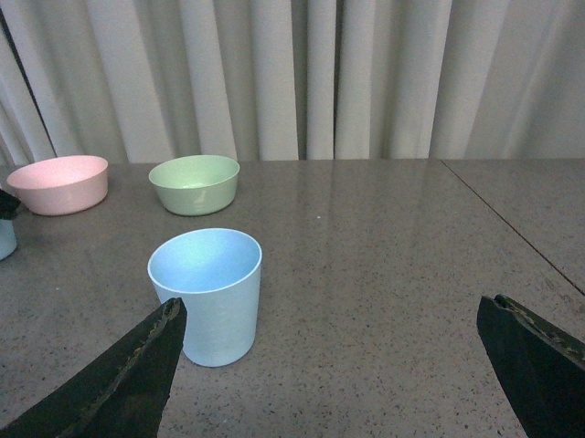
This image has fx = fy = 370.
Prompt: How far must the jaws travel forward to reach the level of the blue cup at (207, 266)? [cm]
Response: 15.7 cm ahead.

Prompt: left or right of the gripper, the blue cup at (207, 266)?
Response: Left for the blue cup at (207, 266).

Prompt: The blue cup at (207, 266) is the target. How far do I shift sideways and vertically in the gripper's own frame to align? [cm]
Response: Go 7.6 cm left and 10.5 cm down.

